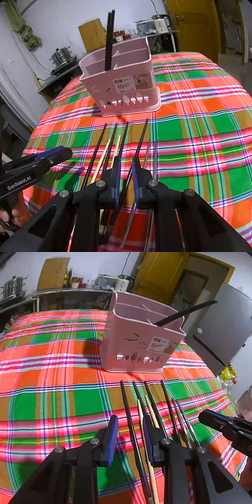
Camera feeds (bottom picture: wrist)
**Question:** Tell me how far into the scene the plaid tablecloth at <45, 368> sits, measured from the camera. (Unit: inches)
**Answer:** The depth is 7.3 inches.

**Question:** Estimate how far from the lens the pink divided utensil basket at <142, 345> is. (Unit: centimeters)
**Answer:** About 20.5 centimeters from the camera.

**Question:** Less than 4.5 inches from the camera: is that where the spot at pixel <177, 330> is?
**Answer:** no

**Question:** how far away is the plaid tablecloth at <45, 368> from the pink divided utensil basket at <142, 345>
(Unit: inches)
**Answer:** Somewhere around 7.2 inches.

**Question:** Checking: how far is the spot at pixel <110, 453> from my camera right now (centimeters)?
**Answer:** Roughly 7.0 centimeters.

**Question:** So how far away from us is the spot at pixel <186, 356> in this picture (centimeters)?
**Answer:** I'd estimate 37.9 centimeters.

